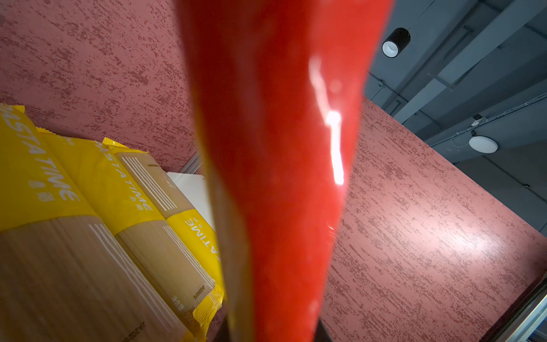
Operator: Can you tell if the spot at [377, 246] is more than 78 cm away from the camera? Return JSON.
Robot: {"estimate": false}
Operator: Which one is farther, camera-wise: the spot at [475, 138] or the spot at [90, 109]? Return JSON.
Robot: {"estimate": "spot at [475, 138]"}
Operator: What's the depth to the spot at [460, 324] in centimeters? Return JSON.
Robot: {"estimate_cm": 56.0}
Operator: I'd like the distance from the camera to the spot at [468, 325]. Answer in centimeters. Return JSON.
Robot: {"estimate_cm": 55.8}
